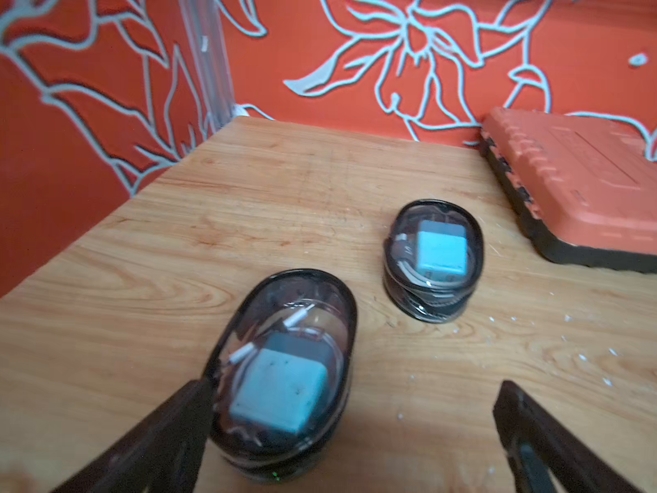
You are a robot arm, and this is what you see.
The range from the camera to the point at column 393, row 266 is 0.205 metres.
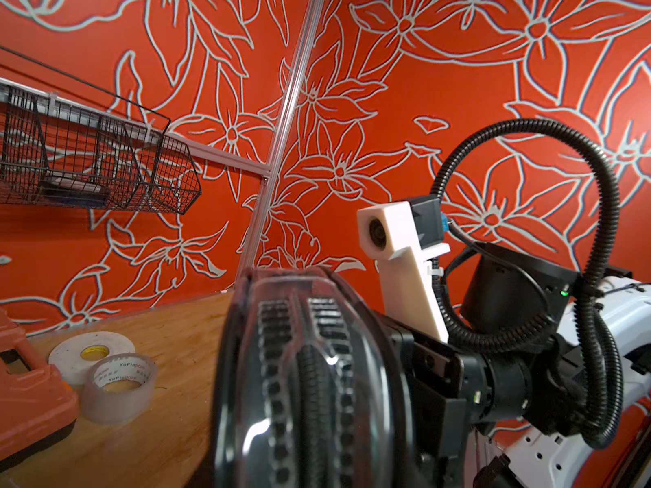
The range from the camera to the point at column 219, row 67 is 0.633 metres.
